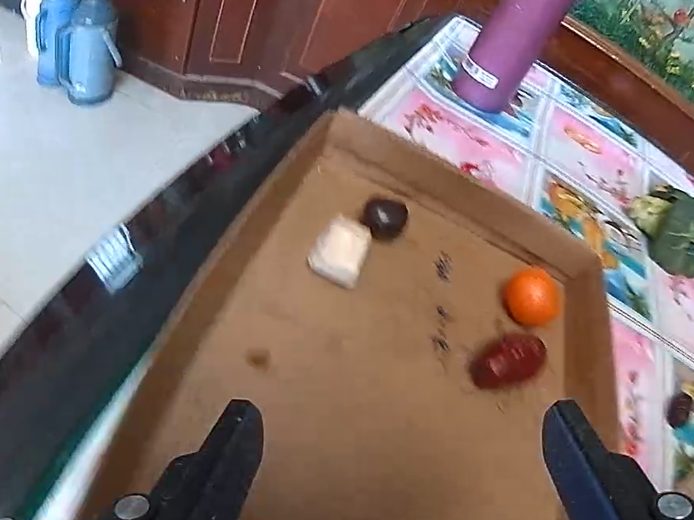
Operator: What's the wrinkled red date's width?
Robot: about 2.6 centimeters
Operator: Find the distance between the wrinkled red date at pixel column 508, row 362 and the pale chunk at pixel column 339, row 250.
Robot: about 10.1 centimeters
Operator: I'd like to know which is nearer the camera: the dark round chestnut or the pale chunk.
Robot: the pale chunk
